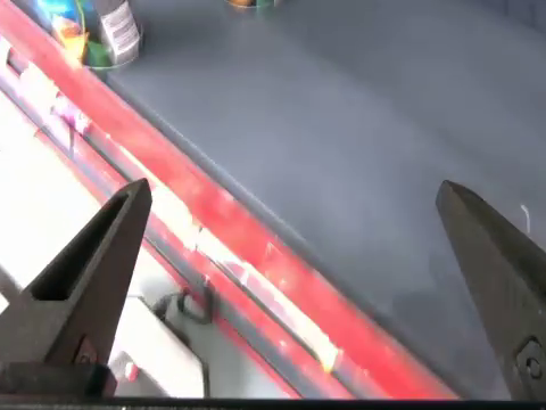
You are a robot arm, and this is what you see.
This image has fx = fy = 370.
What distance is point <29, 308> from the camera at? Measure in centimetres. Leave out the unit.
7.3
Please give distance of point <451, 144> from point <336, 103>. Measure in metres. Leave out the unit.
0.089
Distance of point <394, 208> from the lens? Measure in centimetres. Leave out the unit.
24.8
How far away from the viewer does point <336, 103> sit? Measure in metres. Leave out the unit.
0.283
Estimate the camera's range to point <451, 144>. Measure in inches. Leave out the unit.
10.8
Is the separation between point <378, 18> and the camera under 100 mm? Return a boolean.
False
